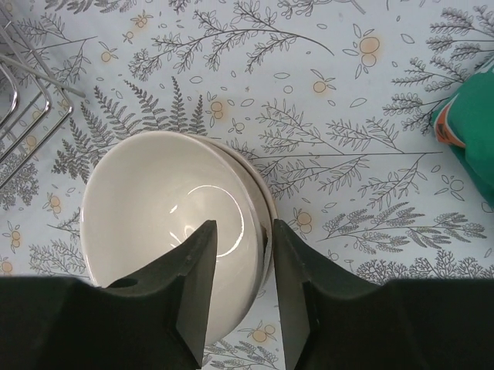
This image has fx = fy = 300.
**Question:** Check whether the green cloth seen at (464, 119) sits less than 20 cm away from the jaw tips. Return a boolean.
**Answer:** true

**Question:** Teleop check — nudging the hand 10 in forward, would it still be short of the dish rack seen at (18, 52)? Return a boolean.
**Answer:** false

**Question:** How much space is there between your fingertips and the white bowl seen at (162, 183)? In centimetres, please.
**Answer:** My estimate: 7.5 cm.

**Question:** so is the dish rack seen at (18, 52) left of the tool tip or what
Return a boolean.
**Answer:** true

